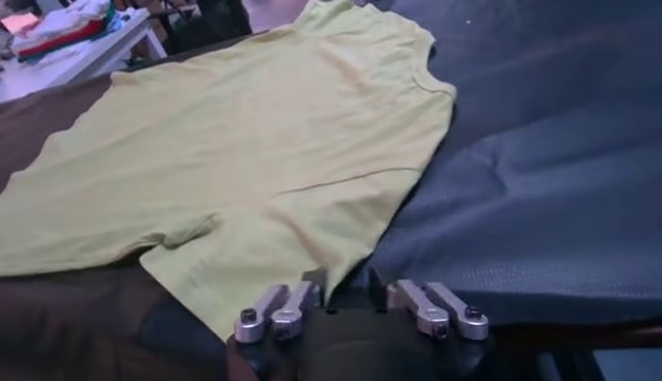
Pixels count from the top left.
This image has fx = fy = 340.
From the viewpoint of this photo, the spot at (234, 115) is 508 millimeters away.
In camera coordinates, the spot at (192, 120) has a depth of 519 millimeters.
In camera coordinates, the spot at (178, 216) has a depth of 374 millimeters.
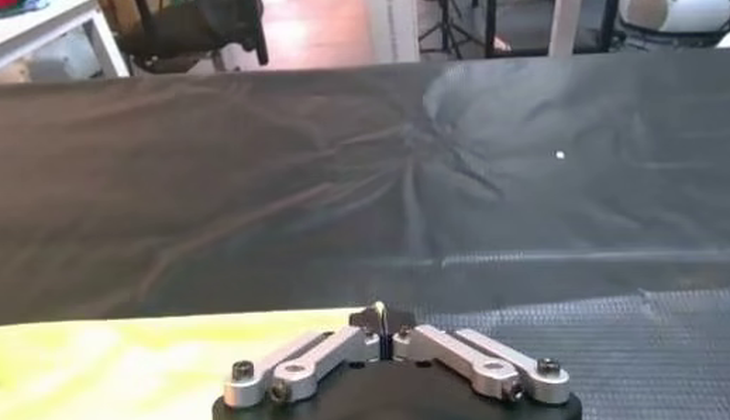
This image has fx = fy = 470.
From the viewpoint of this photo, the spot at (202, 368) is 233 millimeters away.
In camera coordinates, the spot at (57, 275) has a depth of 300 millimeters.
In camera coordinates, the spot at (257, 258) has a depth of 292 millimeters.
